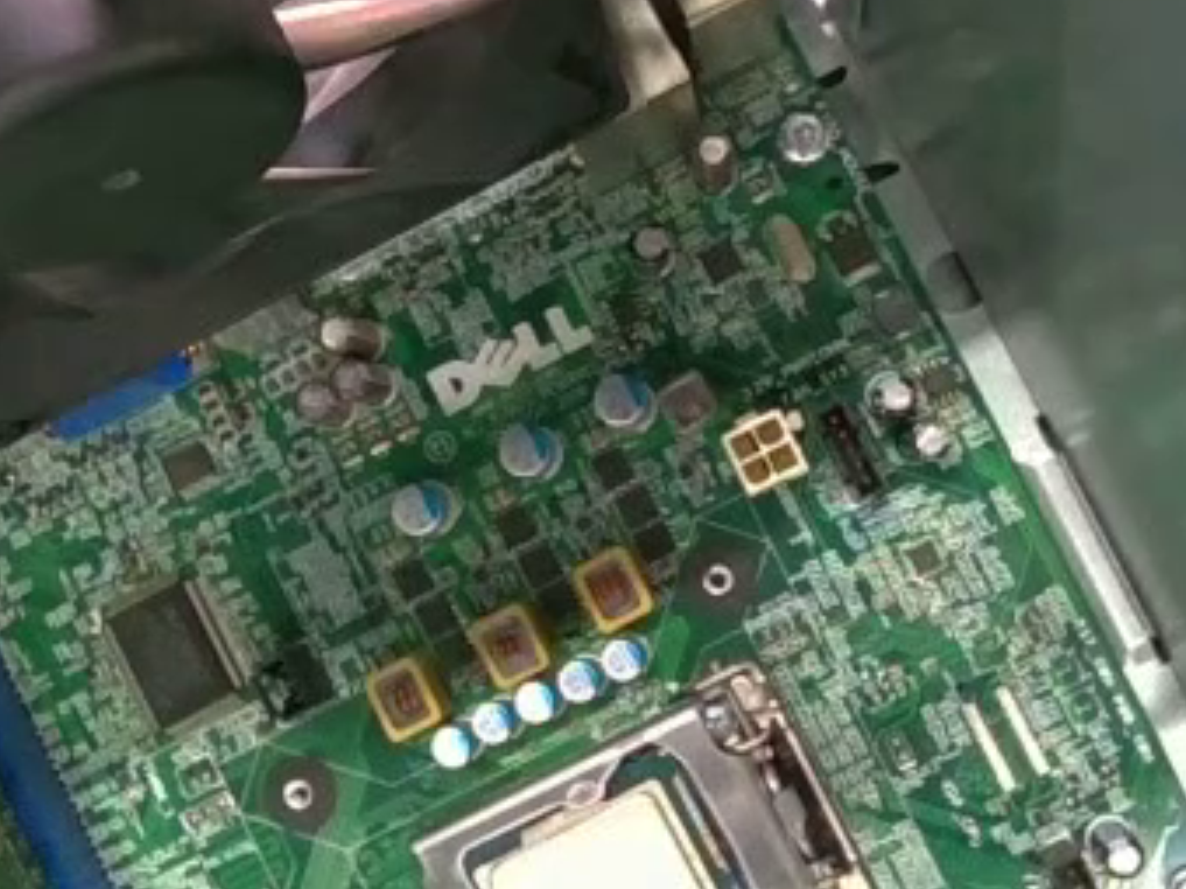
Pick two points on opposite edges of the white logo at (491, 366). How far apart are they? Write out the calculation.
Physical size ≈ 2.4 cm
Edges: (434, 395), (572, 326)
Apparent size = sqrt((572 - 434)^2 + (395 - 326)^2) = 154 px
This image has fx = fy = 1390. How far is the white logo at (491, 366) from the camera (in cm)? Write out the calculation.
Distance = focal length * physical size / apparent size = 1390 * 2.4 / 154 = 21.7 cm
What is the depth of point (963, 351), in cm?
22.3
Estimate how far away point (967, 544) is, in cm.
21.6
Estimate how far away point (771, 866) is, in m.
0.212
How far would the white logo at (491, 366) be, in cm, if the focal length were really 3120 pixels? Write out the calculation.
Distance = focal length * physical size / apparent size = 3120 * 2.4 / 154 = 48.6 cm
